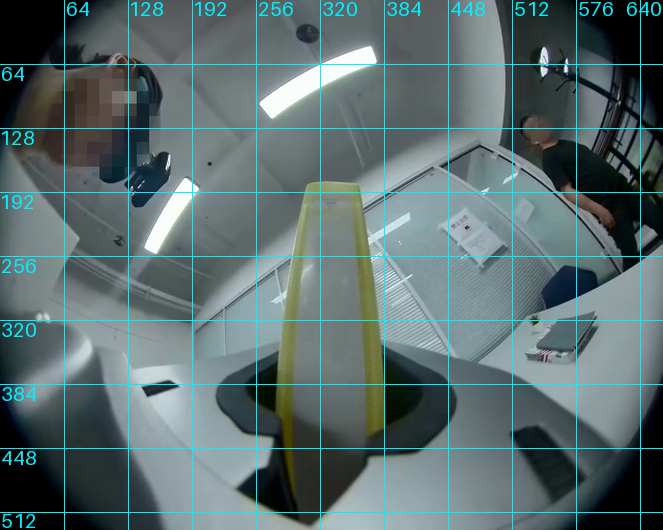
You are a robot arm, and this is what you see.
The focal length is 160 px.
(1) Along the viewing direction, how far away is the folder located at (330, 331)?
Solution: Judging by eye, the folder located at (330, 331) is 0.07 m from the camera.
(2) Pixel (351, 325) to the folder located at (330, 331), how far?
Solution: In the real scene, pixel (351, 325) and the folder located at (330, 331) are separated by 0.01 m, point to point.
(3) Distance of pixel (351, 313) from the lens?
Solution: The estimated depth of pixel (351, 313) from the camera is 0.08 m.
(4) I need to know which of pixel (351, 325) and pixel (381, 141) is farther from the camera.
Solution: Of pixel (351, 325) and pixel (381, 141), the one farther from the camera is pixel (381, 141).
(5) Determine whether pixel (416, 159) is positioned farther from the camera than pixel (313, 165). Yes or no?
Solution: No.
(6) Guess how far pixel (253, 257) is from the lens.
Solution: From the lens, pixel (253, 257) is about 2.05 m away.
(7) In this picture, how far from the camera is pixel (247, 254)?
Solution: Pixel (247, 254) sits 2.18 m from the camera.
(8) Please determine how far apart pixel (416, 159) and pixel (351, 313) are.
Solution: The direct distance between pixel (416, 159) and pixel (351, 313) works out to 2.23 m.
